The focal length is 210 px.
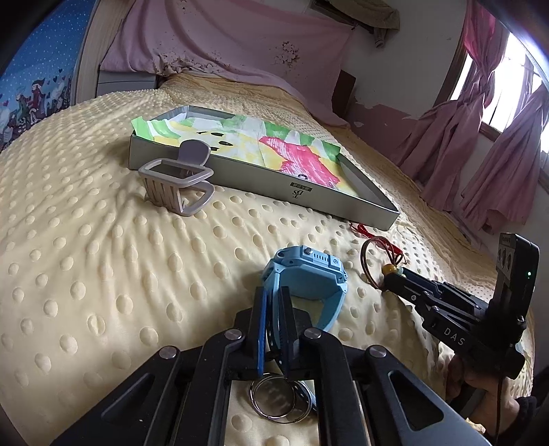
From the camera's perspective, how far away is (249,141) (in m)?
0.349

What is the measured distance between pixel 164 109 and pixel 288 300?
44.0 centimetres

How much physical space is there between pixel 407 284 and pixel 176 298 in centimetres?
18.6

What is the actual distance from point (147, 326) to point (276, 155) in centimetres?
32.4

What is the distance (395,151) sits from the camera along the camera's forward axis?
1.046 metres

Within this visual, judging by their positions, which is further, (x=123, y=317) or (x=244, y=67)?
(x=244, y=67)

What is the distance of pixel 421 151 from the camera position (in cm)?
83.7

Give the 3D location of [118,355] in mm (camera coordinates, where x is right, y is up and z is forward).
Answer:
(-76, -58, 73)

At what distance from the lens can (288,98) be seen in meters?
1.036

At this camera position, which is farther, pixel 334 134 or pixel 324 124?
pixel 324 124

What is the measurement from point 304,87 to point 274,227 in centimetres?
166.4

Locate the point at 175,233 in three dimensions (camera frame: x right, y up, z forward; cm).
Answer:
(-6.4, 0.4, 13.1)

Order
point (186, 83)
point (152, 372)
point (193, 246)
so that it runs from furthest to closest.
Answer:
point (186, 83) → point (193, 246) → point (152, 372)

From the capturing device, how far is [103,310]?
8.0cm

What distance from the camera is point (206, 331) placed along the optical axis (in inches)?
4.09

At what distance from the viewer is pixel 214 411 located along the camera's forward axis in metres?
0.038

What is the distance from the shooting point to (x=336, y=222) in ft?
0.781
